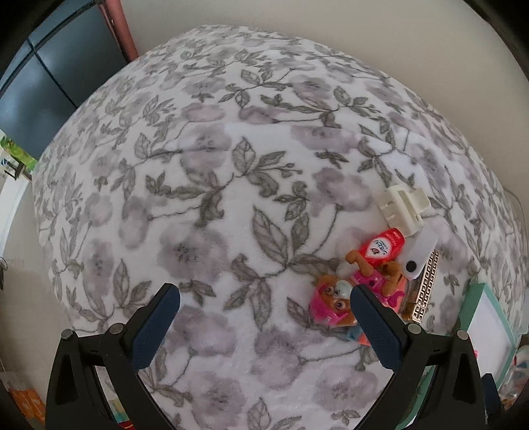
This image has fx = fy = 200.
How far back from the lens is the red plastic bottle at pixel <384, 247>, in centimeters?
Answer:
16.0
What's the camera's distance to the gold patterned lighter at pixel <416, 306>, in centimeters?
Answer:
14.7
